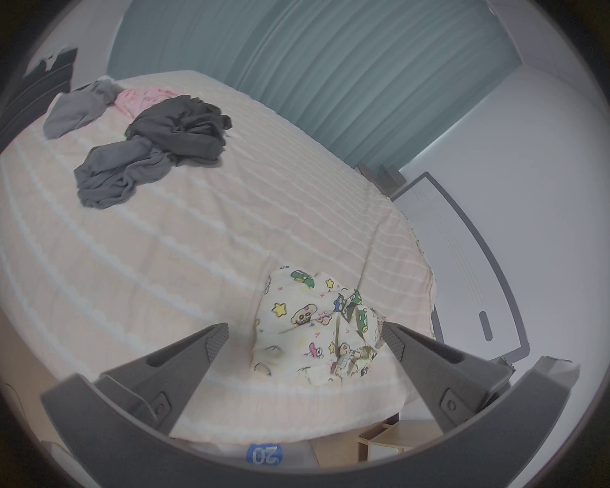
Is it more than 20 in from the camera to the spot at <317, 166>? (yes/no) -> Yes.
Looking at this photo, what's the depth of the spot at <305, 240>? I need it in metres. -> It's roughly 0.421 m from the lens.
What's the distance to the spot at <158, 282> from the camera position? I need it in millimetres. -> I'd estimate 184 mm.
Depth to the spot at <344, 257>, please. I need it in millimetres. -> Roughly 490 mm.
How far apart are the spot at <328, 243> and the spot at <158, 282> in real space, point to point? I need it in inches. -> Close to 16.2 in.
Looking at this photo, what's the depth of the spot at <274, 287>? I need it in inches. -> Around 10.4 in.
